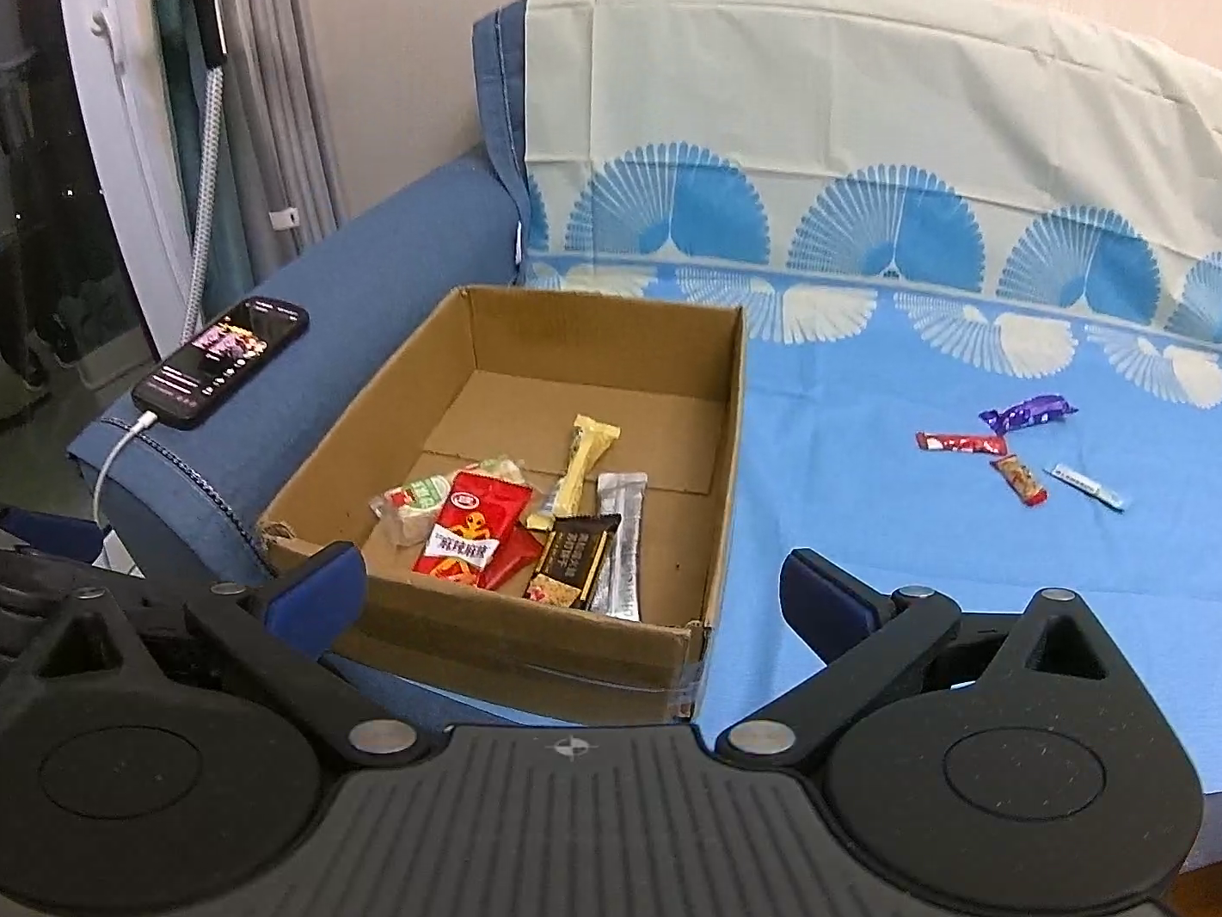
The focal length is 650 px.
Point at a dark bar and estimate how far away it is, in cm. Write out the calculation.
Position in the image: (574, 557)
Edge pixels: (546, 546), (601, 568)
Apparent size = sqrt((601 - 546)^2 + (568 - 546)^2) = 59 px
True size ≈ 4.3 cm
Depth = focal length * true size / apparent size = 650 * 4.3 / 59 = 47.4 cm
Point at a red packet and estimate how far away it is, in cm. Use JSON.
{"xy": [472, 529], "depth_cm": 45.9}
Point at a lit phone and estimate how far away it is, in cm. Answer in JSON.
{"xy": [223, 360], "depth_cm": 45.9}
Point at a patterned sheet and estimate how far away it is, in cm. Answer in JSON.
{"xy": [924, 555], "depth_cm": 46.9}
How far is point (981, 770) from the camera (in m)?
0.045
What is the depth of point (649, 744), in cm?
5.6
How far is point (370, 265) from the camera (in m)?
0.628
